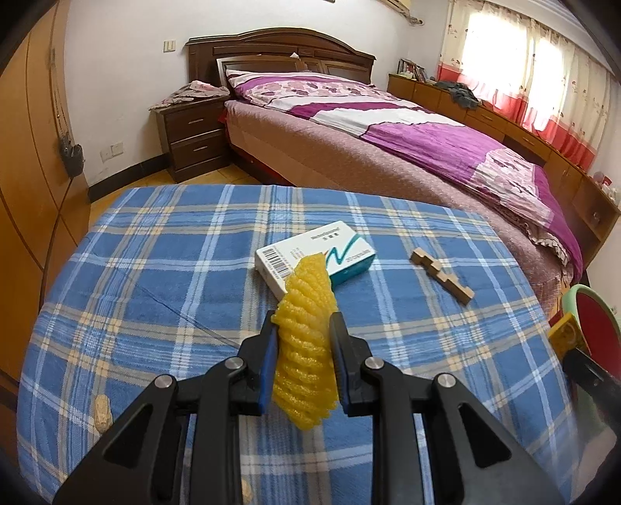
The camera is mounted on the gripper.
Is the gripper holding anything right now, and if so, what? Yes, a yellow, bumpy-textured, elongated object is between its two black fingers.
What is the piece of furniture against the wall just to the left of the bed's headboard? It is a dark wooden nightstand with drawers.
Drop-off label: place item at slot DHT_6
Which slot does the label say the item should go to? Slot DHT_6
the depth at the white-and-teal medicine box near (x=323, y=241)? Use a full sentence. The white-and-teal medicine box near (x=323, y=241) sits 19.7 cm from the camera.
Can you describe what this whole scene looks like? This is a bedroom seen from behind a black two-fingered gripper, above a surface covered in checked fabric with a few small items on it. Behind it is a bed with a dark wooden headboard and purple and white bedding, next to a nightstand. Long wooden cabinets run beneath a bright curtained window on the right.
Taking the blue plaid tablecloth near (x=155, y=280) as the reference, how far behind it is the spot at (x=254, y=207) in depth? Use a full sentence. Seen from the camera, the spot at (x=254, y=207) lies further off than the blue plaid tablecloth near (x=155, y=280) by about 8.1 cm.
